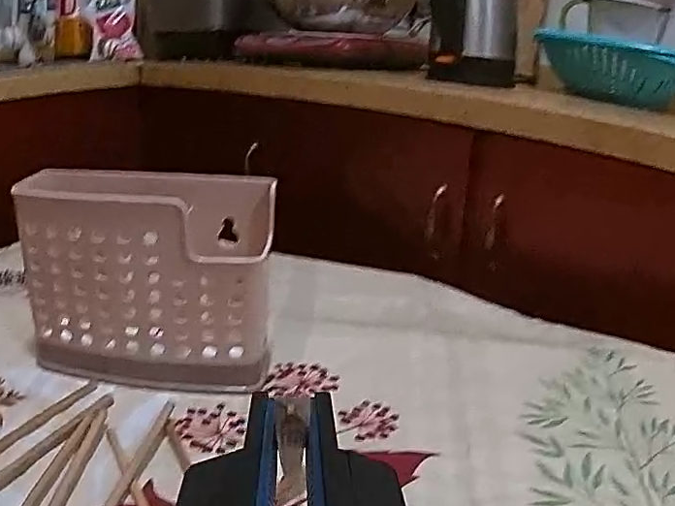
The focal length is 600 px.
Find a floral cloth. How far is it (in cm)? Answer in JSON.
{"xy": [552, 441], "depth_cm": 37.8}
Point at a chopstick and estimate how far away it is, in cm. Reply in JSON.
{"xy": [8, 441], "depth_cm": 35.3}
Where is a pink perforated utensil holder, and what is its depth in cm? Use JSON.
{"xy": [147, 270], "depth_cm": 39.6}
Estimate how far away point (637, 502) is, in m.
0.314
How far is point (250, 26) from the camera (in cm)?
121.9
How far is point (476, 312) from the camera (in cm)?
60.0
